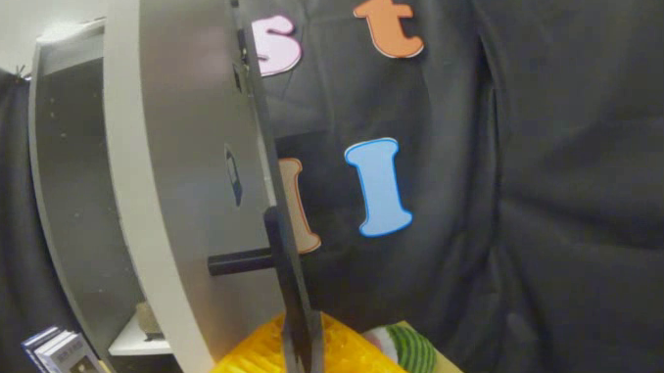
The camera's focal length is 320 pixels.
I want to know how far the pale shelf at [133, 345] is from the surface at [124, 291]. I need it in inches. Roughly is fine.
Approximately 7 inches.
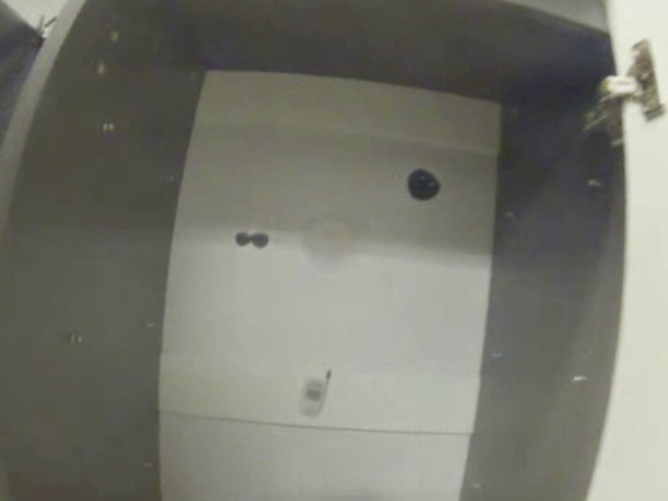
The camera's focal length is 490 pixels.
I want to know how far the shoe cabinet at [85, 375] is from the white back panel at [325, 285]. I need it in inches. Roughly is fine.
Approximately 11 inches.
